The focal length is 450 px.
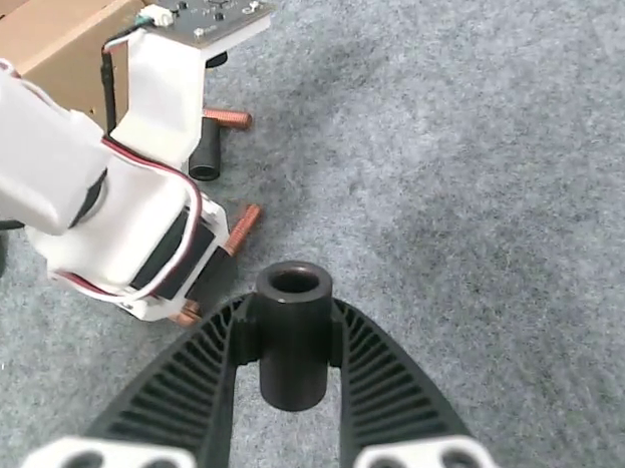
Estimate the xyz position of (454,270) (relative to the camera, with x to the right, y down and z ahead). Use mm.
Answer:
(68, 17, 214)

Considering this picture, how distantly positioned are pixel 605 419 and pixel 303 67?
0.237 m

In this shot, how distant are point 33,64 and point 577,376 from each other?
30.0cm

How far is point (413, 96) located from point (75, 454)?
22.9 centimetres

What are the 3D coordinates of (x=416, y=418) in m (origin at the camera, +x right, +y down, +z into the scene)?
(0.020, 0.035, 0.086)

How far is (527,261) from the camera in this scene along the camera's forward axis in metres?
0.206

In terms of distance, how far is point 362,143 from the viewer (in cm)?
25.0

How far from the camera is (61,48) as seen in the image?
0.784 ft

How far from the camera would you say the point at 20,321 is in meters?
0.282

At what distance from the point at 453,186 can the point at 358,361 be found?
148 mm

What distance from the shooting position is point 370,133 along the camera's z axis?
0.821 ft

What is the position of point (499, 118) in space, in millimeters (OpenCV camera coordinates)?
(96, -59, 231)

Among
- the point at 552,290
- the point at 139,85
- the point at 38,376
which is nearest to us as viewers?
the point at 139,85

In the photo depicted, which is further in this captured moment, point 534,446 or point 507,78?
point 507,78

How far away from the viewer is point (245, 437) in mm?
217

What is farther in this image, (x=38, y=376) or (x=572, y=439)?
(x=38, y=376)

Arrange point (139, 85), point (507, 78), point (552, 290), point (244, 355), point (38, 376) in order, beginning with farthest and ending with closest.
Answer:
point (38, 376) → point (507, 78) → point (552, 290) → point (139, 85) → point (244, 355)

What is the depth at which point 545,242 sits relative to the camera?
206 millimetres

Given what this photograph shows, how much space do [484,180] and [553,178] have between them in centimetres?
3.1

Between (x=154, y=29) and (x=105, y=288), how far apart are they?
0.298 ft

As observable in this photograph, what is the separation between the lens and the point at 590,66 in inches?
8.87

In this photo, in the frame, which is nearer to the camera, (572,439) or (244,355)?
(244,355)

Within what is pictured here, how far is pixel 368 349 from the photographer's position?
0.107 m
